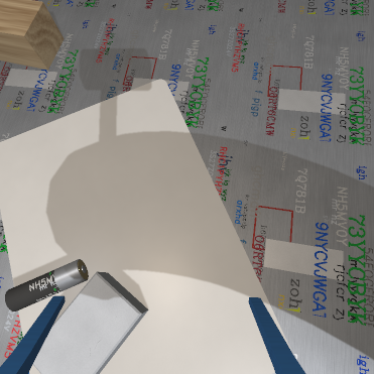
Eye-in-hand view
Distance from the fingertips to the block at column 88, row 336: 9 centimetres.
The gap from the gripper tips to the battery is around 13 centimetres.
